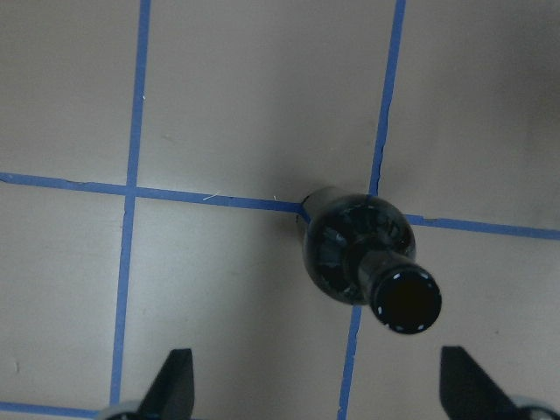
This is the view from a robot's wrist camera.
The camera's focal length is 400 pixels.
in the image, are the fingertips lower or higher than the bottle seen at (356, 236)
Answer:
In the image, the fingertips appear lower than the bottle seen at (356, 236).
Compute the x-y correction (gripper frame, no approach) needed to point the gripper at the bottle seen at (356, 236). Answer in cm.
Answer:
The sideways and vertical offset from the gripper's axis to the bottle seen at (356, 236) is 3.2 cm right and 3.4 cm up.
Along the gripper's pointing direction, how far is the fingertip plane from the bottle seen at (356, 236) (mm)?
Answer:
The forward offset of the bottle seen at (356, 236) from the gripper's fingertips along the tool axis is 85 mm.
